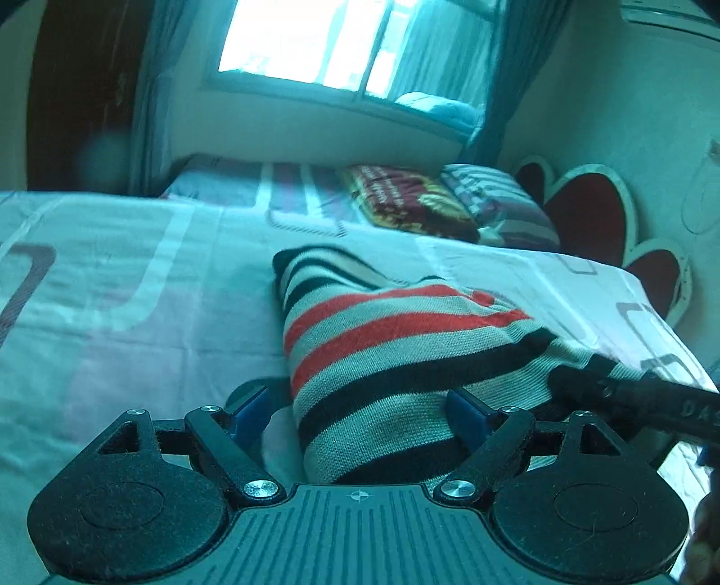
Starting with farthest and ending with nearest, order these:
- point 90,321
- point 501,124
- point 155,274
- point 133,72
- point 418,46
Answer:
point 418,46 > point 501,124 > point 133,72 > point 155,274 > point 90,321

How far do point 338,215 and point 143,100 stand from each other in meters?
1.162

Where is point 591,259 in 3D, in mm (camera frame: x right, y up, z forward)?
(1170, 277, 1414)

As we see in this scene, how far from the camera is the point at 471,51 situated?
7.333 ft

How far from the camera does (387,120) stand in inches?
65.47

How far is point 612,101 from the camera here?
118.8 cm

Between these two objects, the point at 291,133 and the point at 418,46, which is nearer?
the point at 291,133

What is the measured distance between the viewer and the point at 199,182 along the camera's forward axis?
44.99 inches

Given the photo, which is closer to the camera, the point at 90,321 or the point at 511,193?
the point at 90,321

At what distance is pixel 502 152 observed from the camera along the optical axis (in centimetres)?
183.3

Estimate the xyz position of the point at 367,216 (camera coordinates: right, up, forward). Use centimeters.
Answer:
(1.2, 38.4, 127.7)

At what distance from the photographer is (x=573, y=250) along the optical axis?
152.2 centimetres

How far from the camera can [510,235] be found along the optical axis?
4.533 feet

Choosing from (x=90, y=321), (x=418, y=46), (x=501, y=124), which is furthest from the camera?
(x=418, y=46)

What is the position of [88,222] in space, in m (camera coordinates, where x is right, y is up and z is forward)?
(-0.352, 0.115, 0.303)

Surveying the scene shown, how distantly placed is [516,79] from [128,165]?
2.259 meters

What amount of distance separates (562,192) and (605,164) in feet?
1.103

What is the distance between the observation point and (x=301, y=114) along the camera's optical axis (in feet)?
4.972

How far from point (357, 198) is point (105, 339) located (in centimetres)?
130.2

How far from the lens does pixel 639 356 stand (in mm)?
435

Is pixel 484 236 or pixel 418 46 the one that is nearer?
pixel 484 236

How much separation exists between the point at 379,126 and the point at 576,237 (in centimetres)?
125.5

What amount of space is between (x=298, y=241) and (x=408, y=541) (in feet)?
1.256
